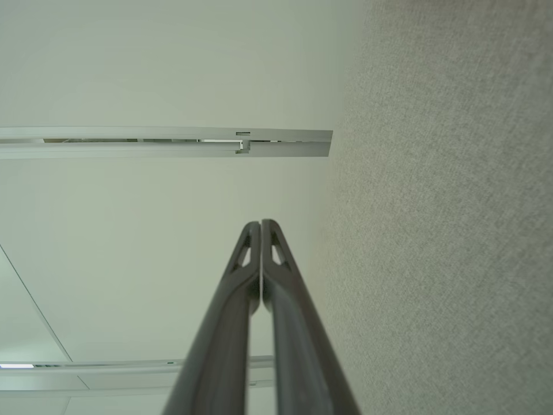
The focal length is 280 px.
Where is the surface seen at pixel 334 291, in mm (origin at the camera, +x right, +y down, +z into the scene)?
(72, 106, 366)

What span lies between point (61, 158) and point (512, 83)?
2.855 feet

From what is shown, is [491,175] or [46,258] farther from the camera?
[46,258]

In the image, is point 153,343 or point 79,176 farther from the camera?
point 153,343

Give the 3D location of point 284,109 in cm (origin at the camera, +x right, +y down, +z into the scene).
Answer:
(1.8, -23.3, 68.0)

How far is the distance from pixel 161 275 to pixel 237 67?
2.347ft

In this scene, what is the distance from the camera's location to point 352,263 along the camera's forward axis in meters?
0.310

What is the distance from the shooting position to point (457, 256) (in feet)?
0.572

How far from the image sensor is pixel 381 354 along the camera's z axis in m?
0.257

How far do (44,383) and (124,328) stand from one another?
0.650 meters

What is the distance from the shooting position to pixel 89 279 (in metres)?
0.926

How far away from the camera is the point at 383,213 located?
25.3 centimetres

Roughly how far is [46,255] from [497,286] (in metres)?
1.111

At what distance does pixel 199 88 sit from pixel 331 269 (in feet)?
1.619

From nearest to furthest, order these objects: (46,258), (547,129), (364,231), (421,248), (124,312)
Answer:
(547,129) < (421,248) < (364,231) < (46,258) < (124,312)

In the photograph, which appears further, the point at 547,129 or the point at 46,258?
the point at 46,258

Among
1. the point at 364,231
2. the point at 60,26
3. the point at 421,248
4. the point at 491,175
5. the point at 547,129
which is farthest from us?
the point at 60,26

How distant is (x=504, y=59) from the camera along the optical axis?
143mm

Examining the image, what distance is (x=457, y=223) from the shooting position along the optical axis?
17.5 centimetres

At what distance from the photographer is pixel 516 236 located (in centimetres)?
14.0

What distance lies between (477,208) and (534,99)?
0.057 metres

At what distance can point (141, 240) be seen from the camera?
2.816 ft

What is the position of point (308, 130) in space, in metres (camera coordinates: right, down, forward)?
(0.079, -0.192, 0.719)
